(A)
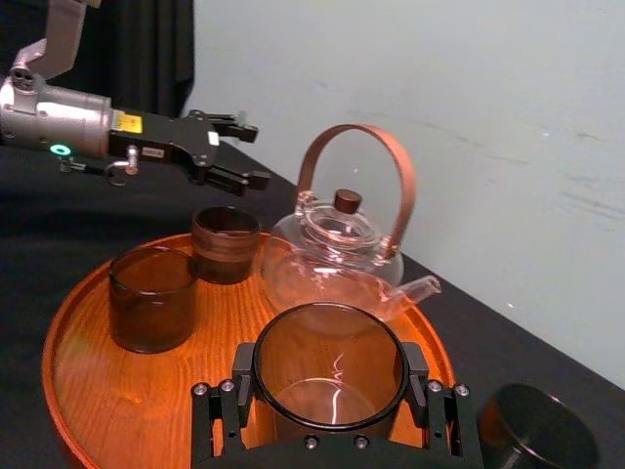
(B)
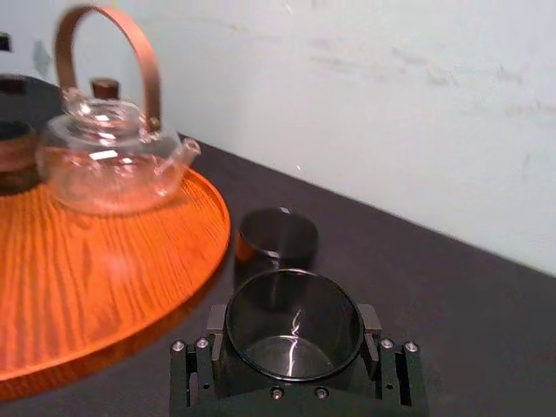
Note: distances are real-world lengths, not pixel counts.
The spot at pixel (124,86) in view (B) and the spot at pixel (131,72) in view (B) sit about 1.4 inches from each other.
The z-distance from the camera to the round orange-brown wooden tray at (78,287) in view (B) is 10.5 inches.
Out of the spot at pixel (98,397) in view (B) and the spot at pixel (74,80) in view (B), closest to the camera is the spot at pixel (98,397) in view (B).
